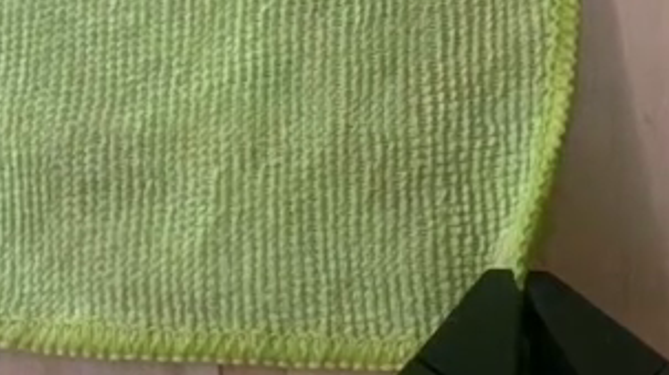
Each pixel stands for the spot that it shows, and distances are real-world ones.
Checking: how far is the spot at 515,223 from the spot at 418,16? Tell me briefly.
I get 3.8 centimeters.
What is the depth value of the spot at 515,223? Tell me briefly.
Roughly 11.1 centimeters from the viewpoint.
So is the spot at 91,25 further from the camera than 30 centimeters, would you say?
No
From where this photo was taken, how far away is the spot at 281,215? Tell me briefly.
About 12.2 centimeters from the camera.
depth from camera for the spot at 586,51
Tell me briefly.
Approximately 11.1 centimeters.
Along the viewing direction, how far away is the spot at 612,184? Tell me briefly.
Its depth is about 10.9 centimeters.
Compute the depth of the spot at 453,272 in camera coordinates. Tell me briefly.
Roughly 11.3 centimeters from the viewpoint.
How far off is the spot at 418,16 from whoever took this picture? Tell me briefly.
Roughly 11.7 centimeters.
